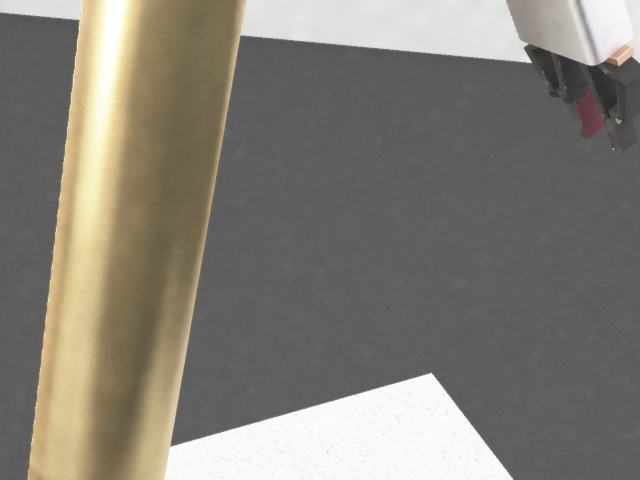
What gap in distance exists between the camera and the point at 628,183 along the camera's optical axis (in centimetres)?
316.1

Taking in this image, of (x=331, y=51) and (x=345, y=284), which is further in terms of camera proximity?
(x=331, y=51)

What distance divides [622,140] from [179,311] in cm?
37.8

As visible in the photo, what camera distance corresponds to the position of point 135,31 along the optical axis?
69.4 centimetres

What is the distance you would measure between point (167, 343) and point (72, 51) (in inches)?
112.34

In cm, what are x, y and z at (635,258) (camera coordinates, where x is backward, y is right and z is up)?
(-294.0, 63.0, -3.7)

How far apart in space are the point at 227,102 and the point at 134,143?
5.5cm

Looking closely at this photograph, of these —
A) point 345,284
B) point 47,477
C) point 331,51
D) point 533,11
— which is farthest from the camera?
point 331,51

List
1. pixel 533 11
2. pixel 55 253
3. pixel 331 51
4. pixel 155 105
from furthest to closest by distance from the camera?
1. pixel 331 51
2. pixel 533 11
3. pixel 55 253
4. pixel 155 105

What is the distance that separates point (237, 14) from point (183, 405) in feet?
6.179

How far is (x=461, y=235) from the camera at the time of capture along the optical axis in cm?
298.5

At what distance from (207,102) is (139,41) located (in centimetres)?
4.9

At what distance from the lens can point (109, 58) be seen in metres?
0.705

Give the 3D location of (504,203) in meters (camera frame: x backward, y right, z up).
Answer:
(-3.084, 0.386, 0.076)

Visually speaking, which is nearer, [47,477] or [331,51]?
[47,477]

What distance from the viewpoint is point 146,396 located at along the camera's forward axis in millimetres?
801

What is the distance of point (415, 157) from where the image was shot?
3217 millimetres

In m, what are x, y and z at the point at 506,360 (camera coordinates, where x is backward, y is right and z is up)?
(-2.672, 0.338, -0.219)

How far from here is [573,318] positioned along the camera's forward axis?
2778 mm

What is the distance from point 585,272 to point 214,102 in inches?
88.47

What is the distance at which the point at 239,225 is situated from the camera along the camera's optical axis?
117.62 inches

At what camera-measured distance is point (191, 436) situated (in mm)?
2485

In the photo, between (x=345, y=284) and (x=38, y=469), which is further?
(x=345, y=284)
